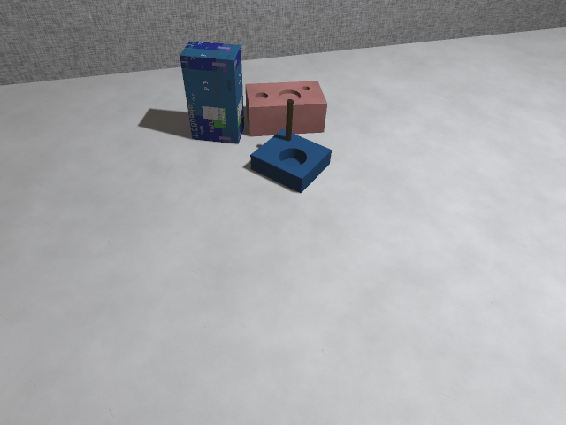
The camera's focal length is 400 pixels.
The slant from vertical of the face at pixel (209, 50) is 90°.
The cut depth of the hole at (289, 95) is 0.5cm.
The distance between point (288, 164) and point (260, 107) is 7.9cm.
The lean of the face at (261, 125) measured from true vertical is 0°.
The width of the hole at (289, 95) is 2.8cm.
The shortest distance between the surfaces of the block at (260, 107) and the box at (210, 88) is 0.6cm.
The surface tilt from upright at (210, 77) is 0°.
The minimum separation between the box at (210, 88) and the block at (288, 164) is 4.1cm.
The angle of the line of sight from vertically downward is 44°.
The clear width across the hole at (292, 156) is 3.1cm.
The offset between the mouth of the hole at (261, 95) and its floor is 0.6cm.
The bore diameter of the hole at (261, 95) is 1.6cm.
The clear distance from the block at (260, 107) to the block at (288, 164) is 1.7cm.
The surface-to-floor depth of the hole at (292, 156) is 1.5cm.
